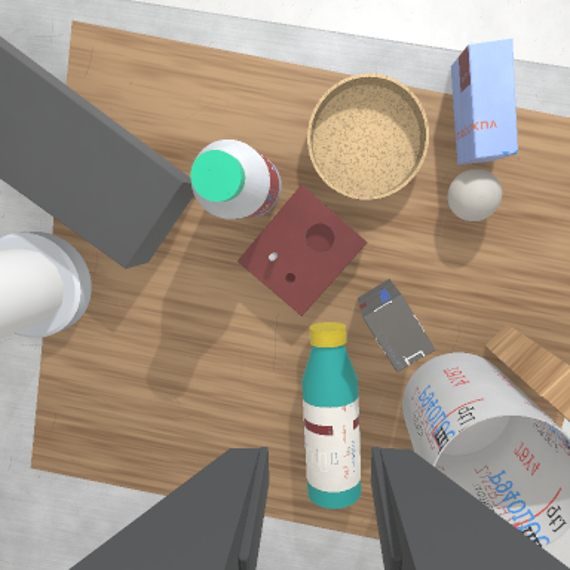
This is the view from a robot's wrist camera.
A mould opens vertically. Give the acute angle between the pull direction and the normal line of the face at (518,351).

90°

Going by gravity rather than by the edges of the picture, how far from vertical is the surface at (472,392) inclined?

0°

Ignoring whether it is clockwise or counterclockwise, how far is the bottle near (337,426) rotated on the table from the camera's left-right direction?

87°

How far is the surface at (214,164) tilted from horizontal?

0°

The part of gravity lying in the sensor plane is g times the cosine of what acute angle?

79°

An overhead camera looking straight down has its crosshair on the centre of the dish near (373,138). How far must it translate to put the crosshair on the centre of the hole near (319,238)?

8cm

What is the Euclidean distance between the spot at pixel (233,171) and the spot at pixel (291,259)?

11cm

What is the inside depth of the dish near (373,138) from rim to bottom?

2cm

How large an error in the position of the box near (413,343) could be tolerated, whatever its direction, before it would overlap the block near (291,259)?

3cm

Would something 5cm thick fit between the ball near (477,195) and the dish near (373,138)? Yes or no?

No

